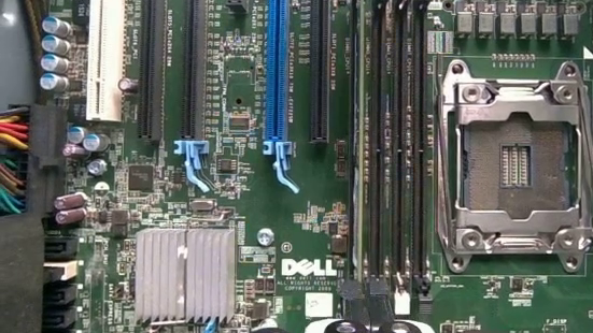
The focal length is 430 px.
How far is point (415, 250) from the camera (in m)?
0.204
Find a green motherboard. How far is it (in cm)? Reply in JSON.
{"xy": [249, 227], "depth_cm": 20.7}
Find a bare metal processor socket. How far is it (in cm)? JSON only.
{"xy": [517, 155], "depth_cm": 20.7}
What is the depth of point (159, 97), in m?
0.205
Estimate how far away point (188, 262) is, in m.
0.198
